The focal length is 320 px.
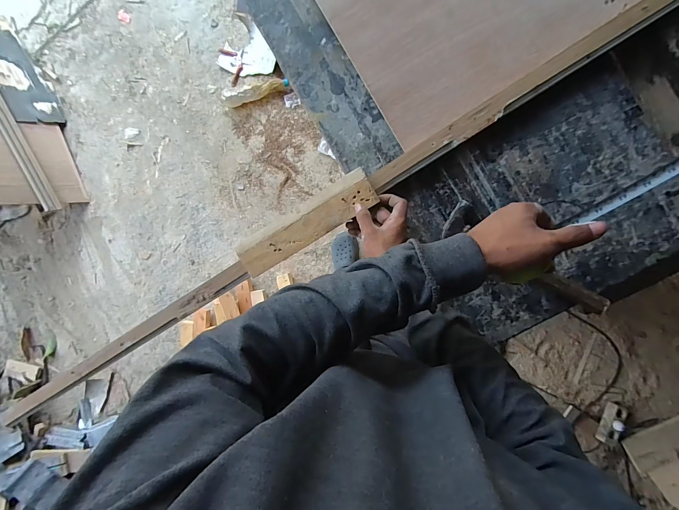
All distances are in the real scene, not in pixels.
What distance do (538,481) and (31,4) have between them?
2904 mm

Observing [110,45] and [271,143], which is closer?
[271,143]

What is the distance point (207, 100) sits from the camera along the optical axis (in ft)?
5.385

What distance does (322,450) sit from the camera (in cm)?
22.0

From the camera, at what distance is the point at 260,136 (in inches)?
62.10

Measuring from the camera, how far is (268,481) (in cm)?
17.6

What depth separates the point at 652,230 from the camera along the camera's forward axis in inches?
20.46

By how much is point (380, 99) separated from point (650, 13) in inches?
15.97

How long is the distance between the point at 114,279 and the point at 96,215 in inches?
13.69

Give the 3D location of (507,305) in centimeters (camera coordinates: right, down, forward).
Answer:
(28.9, 8.6, 55.5)

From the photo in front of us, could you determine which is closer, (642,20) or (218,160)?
(642,20)

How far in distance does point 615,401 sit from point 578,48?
146.8 cm

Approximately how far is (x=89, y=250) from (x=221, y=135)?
3.085ft

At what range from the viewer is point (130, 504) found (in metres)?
0.172

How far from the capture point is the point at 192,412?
0.762ft

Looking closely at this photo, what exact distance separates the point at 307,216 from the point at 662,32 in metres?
0.621

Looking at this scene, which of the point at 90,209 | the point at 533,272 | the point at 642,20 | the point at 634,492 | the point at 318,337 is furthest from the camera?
the point at 90,209

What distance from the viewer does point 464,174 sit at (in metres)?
0.546

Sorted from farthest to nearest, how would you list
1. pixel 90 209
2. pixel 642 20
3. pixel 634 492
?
pixel 90 209, pixel 634 492, pixel 642 20

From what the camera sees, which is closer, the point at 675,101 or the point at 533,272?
the point at 533,272

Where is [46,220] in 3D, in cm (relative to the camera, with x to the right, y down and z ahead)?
(-156.2, -18.5, 172.3)

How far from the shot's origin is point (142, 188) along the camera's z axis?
1.674 meters

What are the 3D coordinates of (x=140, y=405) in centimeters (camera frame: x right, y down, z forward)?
(-14.1, 10.7, 23.0)
